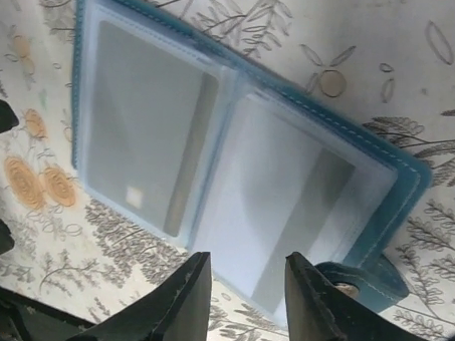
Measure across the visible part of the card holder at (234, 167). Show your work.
True size ≈ 16.1 cm
Opposite edges: (73, 76), (395, 270)
Size in the image = sqrt((395 - 73)^2 + (270 - 76)^2) = 376 px
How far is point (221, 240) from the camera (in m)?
0.190
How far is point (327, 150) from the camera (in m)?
0.145
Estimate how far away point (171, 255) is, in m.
0.236
